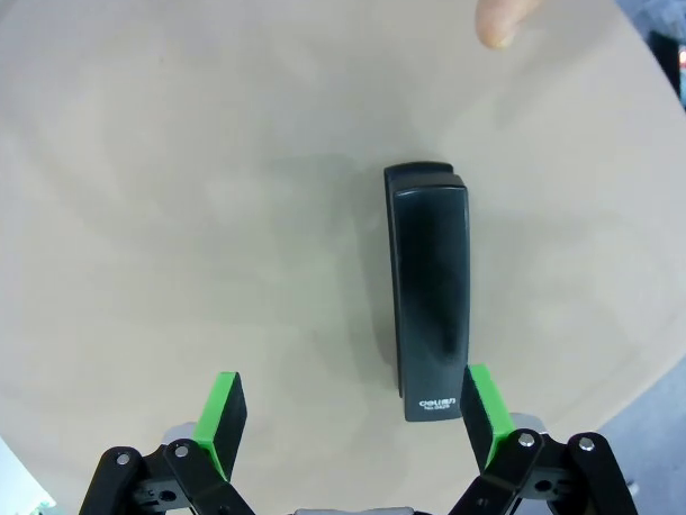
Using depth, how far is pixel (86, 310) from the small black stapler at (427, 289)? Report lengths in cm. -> About 21.0 centimetres apart.
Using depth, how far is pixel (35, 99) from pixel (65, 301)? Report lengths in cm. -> About 13.7 centimetres apart.
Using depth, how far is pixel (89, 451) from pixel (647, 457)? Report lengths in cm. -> About 180.5 centimetres apart.
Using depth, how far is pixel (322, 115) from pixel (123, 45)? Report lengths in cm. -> About 12.8 centimetres apart.
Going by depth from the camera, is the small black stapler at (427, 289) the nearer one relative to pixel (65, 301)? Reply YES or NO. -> YES.
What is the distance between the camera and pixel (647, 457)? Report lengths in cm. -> That's 116.3 centimetres.
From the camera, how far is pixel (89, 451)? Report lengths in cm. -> The depth is 25.2 centimetres.
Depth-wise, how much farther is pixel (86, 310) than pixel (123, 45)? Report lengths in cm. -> Pixel (86, 310) sits 3.6 centimetres further back.
